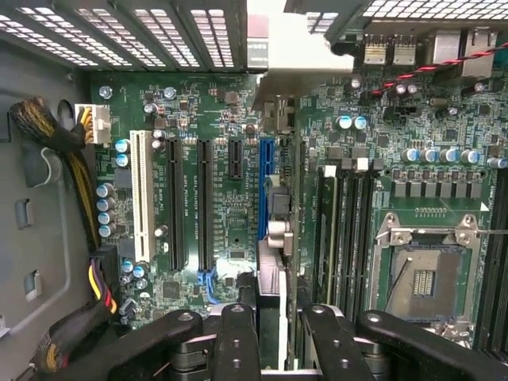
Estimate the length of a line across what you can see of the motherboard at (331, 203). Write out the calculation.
Actual size ≈ 27.1 cm
Endpoints: (99, 196), (493, 208)
Apparent size = sqrt((493 - 99)^2 + (208 - 196)^2) = 394 px
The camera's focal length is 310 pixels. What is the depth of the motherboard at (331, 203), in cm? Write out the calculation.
Depth = focal length * actual size / apparent size = 310 * 27.1 / 394 = 21.3 cm
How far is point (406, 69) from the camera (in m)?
0.195
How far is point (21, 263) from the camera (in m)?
0.154
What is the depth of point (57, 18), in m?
0.117
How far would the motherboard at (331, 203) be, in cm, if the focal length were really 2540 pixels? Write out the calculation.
Depth = focal length * actual size / apparent size = 2540 * 27.1 / 394 = 174.7 cm
